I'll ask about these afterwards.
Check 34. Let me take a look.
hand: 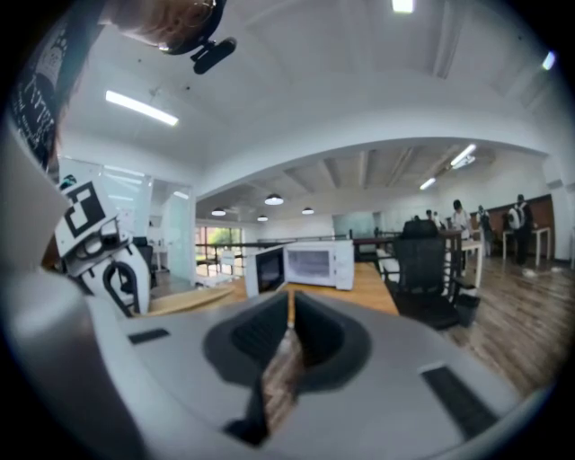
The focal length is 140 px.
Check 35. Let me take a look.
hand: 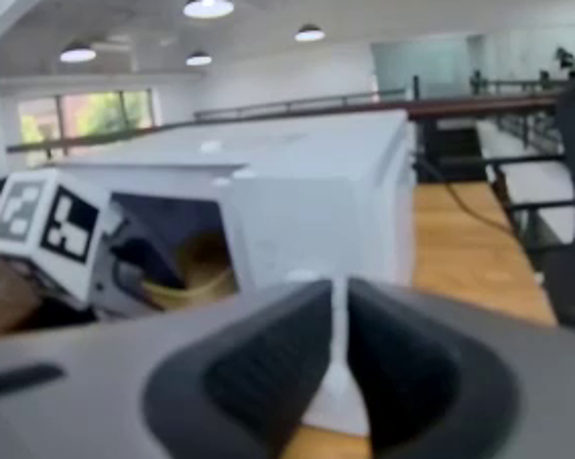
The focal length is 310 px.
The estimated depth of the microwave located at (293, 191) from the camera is 0.18 m.
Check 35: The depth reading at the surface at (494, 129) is 4.08 m.
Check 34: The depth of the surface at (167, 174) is 2.30 m.
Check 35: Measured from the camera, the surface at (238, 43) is 5.69 m away.
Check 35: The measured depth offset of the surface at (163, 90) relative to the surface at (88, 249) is 5.70 m.
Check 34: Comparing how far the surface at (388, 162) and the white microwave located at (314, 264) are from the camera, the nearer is the white microwave located at (314, 264).
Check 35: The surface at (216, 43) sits 5.85 m from the camera.
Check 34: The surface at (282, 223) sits 7.24 m from the camera.
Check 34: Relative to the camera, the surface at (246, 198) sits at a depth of 6.32 m.
